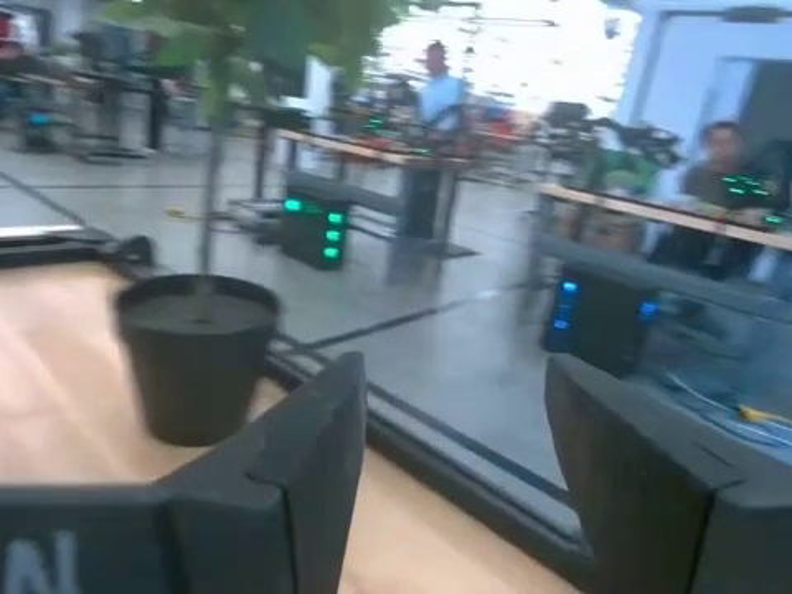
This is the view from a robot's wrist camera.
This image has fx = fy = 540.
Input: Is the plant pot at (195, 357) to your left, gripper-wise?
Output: yes
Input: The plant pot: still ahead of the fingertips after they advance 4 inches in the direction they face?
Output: yes
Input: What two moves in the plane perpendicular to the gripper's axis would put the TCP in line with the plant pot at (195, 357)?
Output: left: 5.4 inches, down: 3.8 inches
